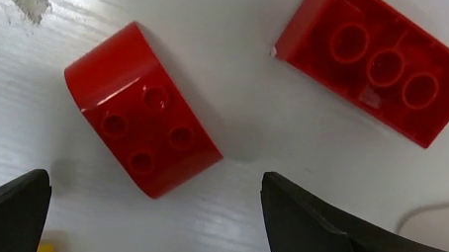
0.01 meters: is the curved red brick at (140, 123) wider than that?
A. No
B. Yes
B.
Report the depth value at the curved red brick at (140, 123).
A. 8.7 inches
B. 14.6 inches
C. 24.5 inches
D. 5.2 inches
D.
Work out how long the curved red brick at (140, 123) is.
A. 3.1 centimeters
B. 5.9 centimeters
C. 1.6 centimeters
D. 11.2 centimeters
B.
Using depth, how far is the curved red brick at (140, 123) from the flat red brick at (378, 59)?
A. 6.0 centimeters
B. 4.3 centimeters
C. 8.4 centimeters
C.
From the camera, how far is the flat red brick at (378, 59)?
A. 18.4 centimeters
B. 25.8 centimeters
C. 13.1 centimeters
C.
